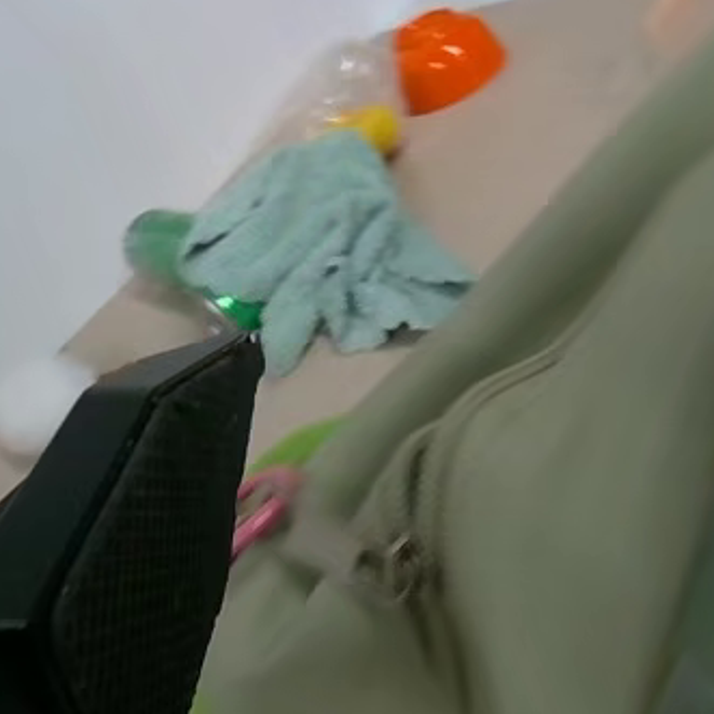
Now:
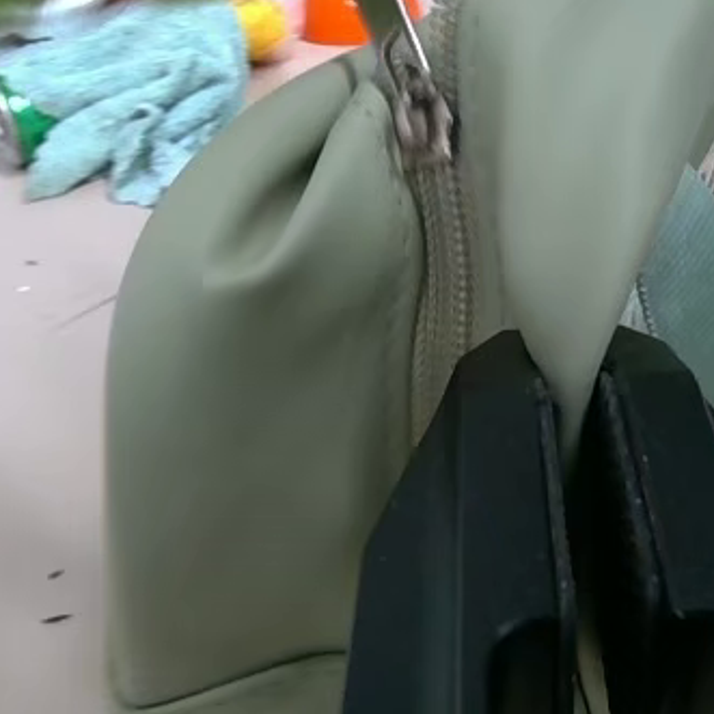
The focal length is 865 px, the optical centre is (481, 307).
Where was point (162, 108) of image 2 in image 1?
[346, 255]
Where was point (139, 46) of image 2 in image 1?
[300, 207]
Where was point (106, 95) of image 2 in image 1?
[295, 264]
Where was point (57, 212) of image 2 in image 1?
[300, 383]
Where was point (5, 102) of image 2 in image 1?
[215, 305]
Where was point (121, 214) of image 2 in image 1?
[356, 362]
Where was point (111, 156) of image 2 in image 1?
[321, 315]
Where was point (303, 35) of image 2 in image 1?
[411, 113]
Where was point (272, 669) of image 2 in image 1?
out of view
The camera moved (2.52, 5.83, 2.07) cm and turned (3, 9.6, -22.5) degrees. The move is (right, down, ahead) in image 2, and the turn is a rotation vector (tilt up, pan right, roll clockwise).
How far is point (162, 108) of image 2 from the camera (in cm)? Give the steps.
Match in image 1: (346, 255)
Lens distortion: small
Corrected for the turn = (346, 255) rotated by (-3, -9.6, 22.5) degrees = (220, 220)
Parallax in y = 220 - 108 = 112 px
Pixels from centre = 220 - 307 = -87 px
Depth = (focal length * move down - pixels from centre * move ahead) / parallax = (865 * 5.83 - (-87) * 2.07) / 112 = (5042.95 - (-180.09)) / 112 = 5223.04 / 112 = 46.6 cm
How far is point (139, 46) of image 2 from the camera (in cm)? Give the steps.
Match in image 1: (300, 207)
Lens distortion: small
Corrected for the turn = (300, 207) rotated by (-3, -9.6, 22.5) degrees = (194, 155)
Parallax in y = 155 - 46 = 109 px
Pixels from centre = 155 - 307 = -152 px
Depth = (focal length * move down - pixels from centre * move ahead) / parallax = (865 * 5.83 - (-152) * 2.07) / 109 = (5042.95 - (-314.64)) / 109 = 5357.59 / 109 = 49.2 cm
